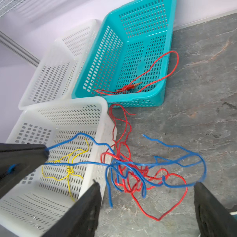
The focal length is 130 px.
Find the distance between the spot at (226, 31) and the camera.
12.2in
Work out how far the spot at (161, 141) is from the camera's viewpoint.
12.0in
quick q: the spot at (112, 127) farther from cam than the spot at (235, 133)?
yes
